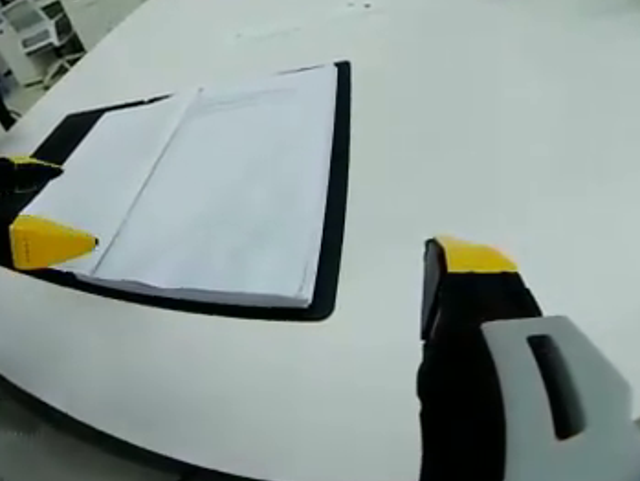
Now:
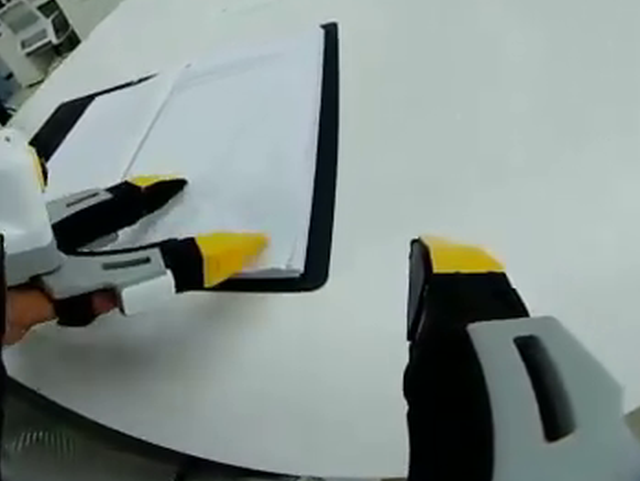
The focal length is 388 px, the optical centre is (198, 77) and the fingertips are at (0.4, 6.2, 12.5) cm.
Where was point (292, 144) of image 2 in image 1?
[304, 178]
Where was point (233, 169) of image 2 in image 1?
[246, 199]
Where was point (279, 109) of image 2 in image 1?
[292, 144]
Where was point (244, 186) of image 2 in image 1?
[256, 216]
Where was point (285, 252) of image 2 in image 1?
[295, 281]
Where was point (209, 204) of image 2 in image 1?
[223, 231]
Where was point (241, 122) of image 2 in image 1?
[254, 153]
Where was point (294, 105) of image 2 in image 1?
[306, 141]
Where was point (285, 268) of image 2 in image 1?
[294, 298]
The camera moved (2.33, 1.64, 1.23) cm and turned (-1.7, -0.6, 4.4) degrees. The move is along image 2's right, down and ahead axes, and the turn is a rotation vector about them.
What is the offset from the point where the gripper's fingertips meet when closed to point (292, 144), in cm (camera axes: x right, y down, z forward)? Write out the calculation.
Same point in image 1: (304, 178)
Lens distortion: too large to triangulate
Depth by eye ≈ 29.1 cm
Right of the camera ≈ 7.3 cm
Down from the camera ≈ 5.2 cm
Offset = (right, down, depth) - fingertips = (7.3, 5.2, 29.1) - (0.4, 6.2, 12.5) = (6.9, -1.0, 16.6) cm
Between the fingers? no
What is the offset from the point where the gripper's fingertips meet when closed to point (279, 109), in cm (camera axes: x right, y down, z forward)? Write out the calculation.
Same point in image 1: (292, 144)
Lens distortion: too large to triangulate
Depth by eye ≈ 33.7 cm
Right of the camera ≈ 7.2 cm
Down from the camera ≈ 2.8 cm
Offset = (right, down, depth) - fingertips = (7.2, 2.8, 33.7) - (0.4, 6.2, 12.5) = (6.8, -3.4, 21.2) cm
Between the fingers? no
